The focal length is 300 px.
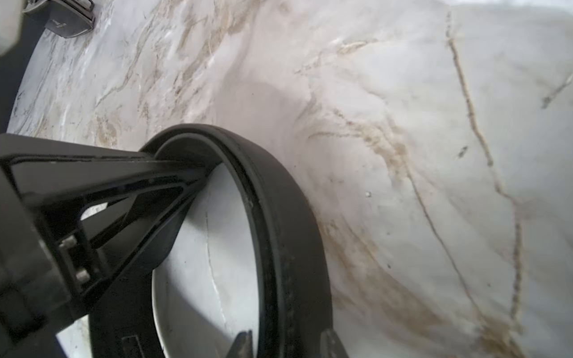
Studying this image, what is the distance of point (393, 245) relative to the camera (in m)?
0.111

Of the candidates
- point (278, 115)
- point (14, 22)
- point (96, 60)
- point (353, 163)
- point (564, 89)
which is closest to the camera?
point (14, 22)

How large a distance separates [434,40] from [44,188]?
151mm

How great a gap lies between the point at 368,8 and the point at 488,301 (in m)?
0.119

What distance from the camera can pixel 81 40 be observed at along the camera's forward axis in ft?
1.063

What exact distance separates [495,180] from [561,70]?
37mm

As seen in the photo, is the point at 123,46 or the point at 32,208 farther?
the point at 123,46

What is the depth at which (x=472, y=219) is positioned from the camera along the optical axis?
0.099 meters

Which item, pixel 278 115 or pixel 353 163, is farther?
pixel 278 115

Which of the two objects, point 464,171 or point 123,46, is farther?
point 123,46

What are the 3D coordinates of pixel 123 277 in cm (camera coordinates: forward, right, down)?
(16.3, -8.9, 5.0)

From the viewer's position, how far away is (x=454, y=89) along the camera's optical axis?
10.9 cm

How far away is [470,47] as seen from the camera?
0.109 metres

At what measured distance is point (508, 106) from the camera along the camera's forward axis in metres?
0.099

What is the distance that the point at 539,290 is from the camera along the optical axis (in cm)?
8.7

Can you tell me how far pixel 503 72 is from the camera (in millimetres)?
102

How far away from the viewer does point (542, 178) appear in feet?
0.299

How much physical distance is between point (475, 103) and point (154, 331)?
0.191m

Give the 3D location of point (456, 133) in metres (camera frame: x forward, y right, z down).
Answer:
(0.106, 0.061, -0.015)

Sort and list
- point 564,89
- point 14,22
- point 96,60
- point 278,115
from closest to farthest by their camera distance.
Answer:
point 14,22
point 564,89
point 278,115
point 96,60

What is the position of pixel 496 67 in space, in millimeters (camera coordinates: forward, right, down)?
(103, 73, -36)

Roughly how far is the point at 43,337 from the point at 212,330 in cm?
7.8

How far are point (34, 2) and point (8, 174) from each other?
0.301 m
